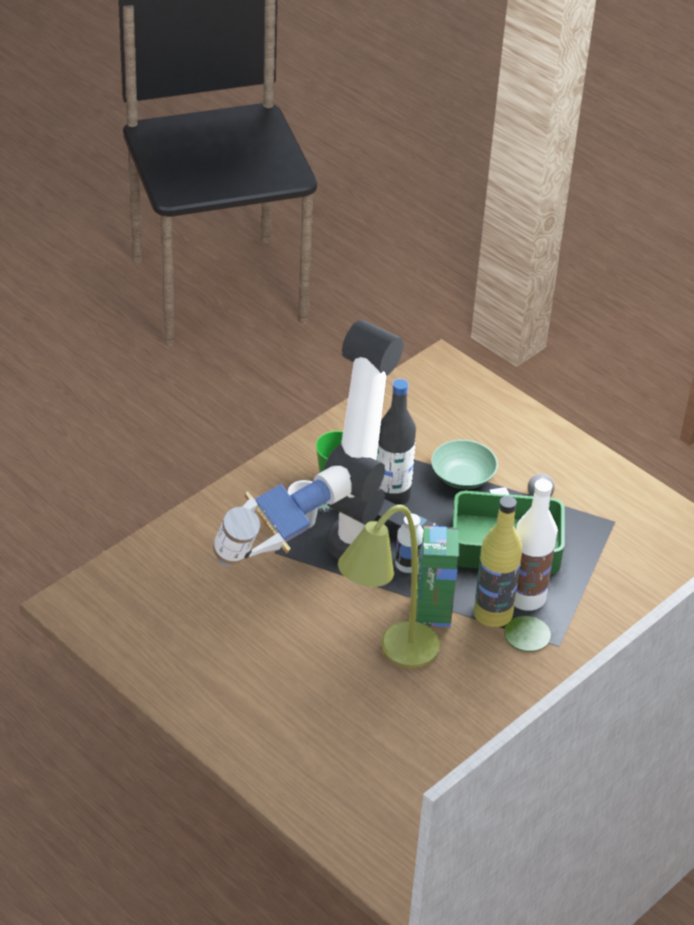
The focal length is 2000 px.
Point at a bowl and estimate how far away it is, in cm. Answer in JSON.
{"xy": [464, 463], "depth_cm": 417.6}
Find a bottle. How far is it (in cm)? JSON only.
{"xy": [405, 546], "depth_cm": 389.8}
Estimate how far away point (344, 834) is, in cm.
348.3
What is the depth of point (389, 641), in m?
3.790
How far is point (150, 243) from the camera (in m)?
5.757
